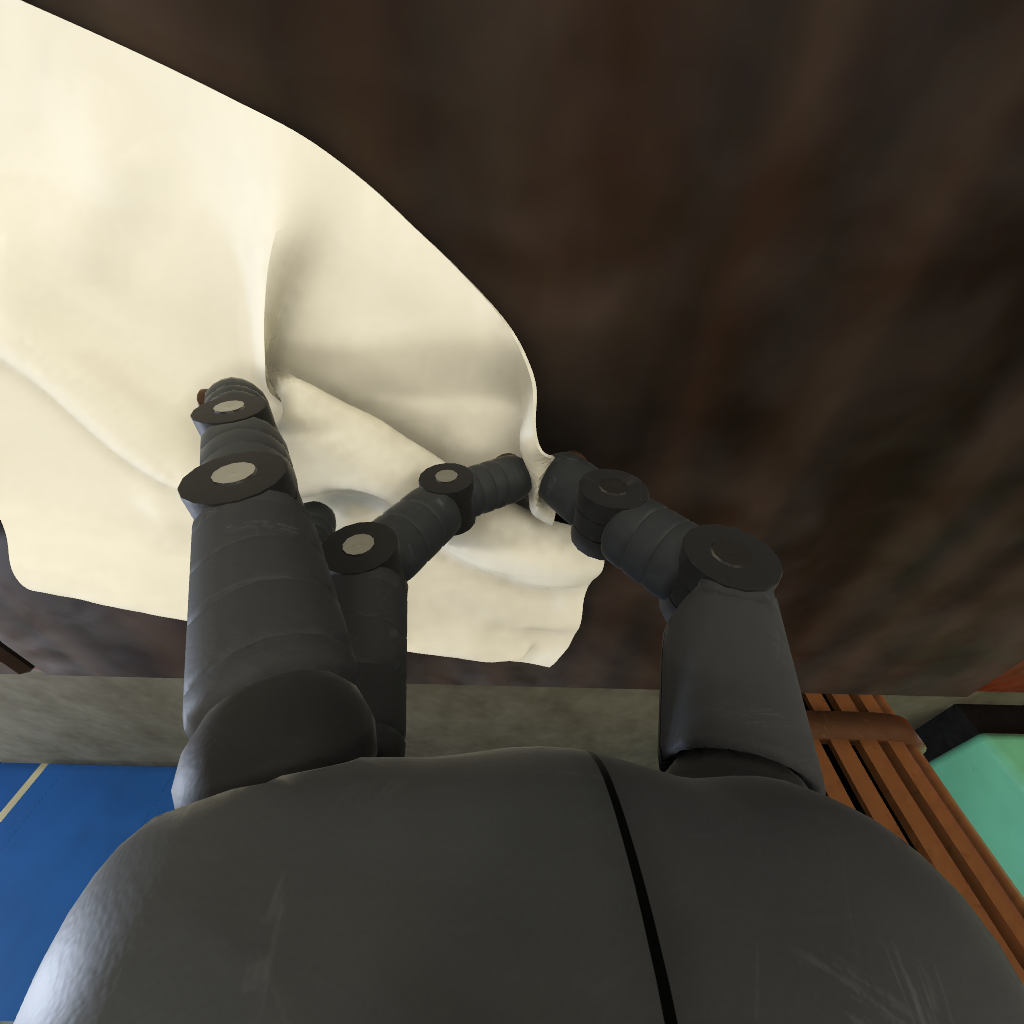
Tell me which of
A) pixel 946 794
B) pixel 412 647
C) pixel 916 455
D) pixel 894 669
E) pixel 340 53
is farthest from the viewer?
pixel 946 794

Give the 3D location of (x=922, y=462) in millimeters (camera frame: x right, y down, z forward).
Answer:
(152, -18, 147)

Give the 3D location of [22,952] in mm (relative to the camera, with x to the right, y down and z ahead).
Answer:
(-2451, 2206, 1987)

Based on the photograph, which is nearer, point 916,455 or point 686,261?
point 686,261

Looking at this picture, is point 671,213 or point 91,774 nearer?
point 671,213

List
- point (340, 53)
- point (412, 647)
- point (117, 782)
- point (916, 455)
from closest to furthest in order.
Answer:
point (340, 53)
point (916, 455)
point (412, 647)
point (117, 782)

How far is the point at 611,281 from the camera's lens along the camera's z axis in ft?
0.366

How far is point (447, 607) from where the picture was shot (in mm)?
196

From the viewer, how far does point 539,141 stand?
94 millimetres

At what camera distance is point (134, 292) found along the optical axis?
11.4cm

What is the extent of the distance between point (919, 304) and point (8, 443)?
1.006 feet

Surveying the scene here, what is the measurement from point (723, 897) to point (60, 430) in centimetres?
21.9

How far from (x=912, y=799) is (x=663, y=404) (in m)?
0.608

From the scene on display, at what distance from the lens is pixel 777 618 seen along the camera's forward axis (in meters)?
0.078

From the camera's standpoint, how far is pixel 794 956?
0.025 m

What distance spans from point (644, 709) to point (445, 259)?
232.4cm

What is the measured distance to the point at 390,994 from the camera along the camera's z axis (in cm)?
2.2

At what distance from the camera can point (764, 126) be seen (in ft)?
0.300

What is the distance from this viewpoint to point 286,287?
0.109m

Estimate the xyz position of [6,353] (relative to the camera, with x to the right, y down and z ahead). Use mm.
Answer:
(-145, -45, 114)

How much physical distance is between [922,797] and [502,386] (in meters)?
0.661

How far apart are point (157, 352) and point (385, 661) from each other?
0.419 feet

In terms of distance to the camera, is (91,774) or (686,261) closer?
(686,261)
